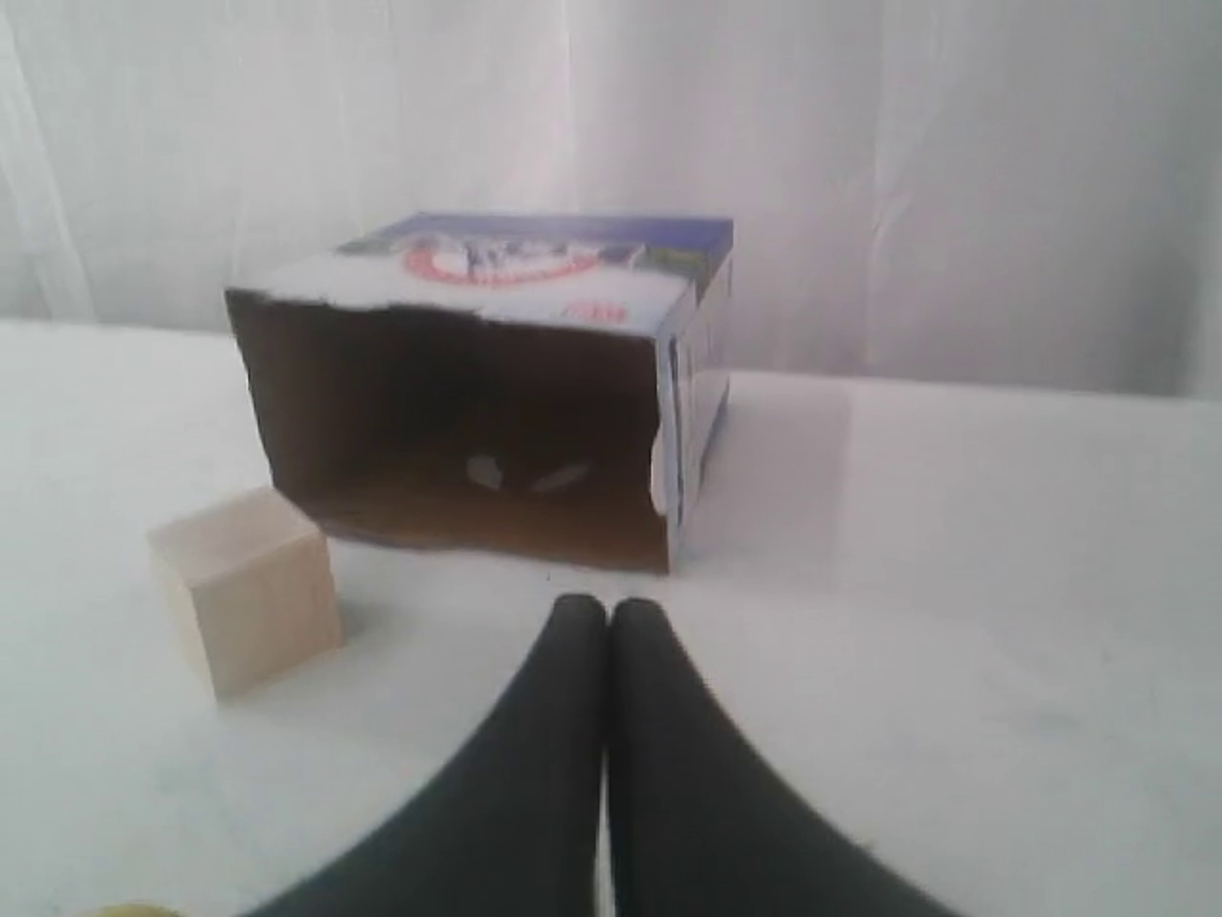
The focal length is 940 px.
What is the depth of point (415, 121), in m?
0.810
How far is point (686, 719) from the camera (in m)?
0.087
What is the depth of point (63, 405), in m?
0.753
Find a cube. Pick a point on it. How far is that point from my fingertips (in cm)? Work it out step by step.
Where the fingertips would meet: pixel (604, 667), depth ≈ 12.0 cm
Cube: pixel (249, 587), depth ≈ 41.3 cm
Forward = object depth - fingertip depth = 41.3 - 12.0 = 29.3 cm
Right of the fingertips ≈ -15.6 cm
Down from the fingertips ≈ 4.2 cm
Straight-line distance = √(forward² + right² + down²) = √(29.3² + (-15.6)² + 4.2²) = 33.5 cm
